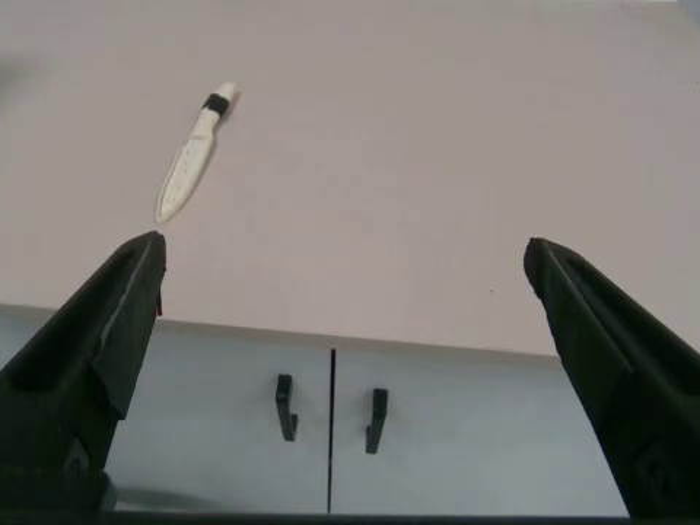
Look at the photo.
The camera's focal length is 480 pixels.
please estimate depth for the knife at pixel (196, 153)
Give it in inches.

16.5 inches

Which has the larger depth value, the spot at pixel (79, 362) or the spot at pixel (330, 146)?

the spot at pixel (330, 146)

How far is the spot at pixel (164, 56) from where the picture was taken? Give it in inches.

20.9 inches

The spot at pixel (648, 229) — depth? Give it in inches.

15.1 inches

